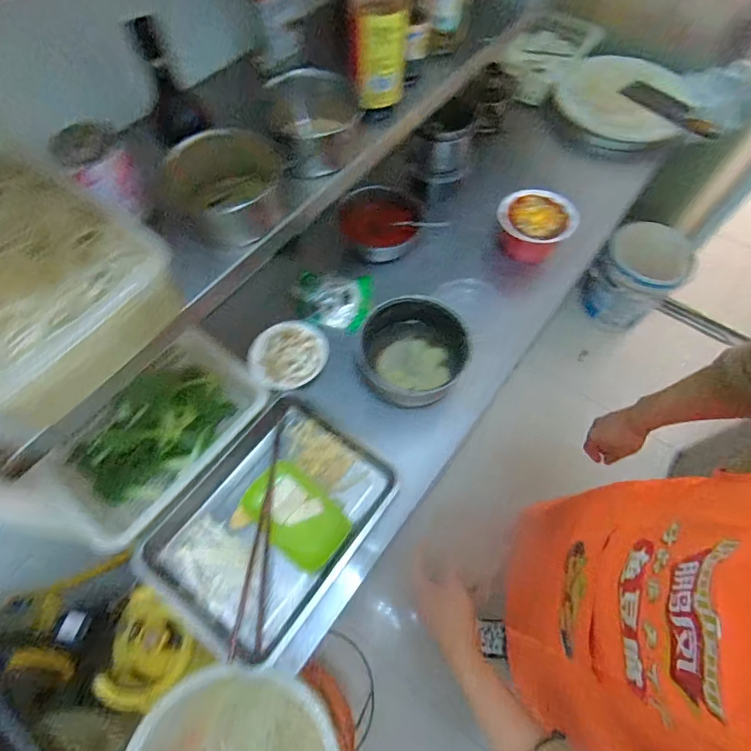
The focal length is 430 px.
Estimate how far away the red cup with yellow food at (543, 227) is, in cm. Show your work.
Edge pixels: (496, 220), (579, 220)
True size ~ 19.0 cm
Size in the image = 579 - 496 = 83 px
Depth = focal length * true size / size in the image = 430 * 19.0 / 83 = 98.4 cm
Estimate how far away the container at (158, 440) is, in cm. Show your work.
Edge pixels: (240, 362), (71, 532)
True size ~ 42.8 cm
Size in the image = sqrt((240 - 71)**2 + (532 - 362)**2) = 240 px
Depth = focal length * true size / size in the image = 430 * 42.8 / 240 = 76.7 cm
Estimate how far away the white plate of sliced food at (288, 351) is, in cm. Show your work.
Edge pixels: (246, 356), (328, 355)
True size ~ 16.3 cm
Size in the image = sqrt((328 - 246)**2 + (356 - 355)**2) = 82 px
Depth = focal length * true size / size in the image = 430 * 16.3 / 82 = 85.5 cm
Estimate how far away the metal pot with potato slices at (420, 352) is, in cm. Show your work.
Edge pixels: (358, 353), (470, 353)
True size ~ 22.2 cm
Size in the image = 470 - 358 = 112 px
Depth = focal length * true size / size in the image = 430 * 22.2 / 112 = 85.2 cm
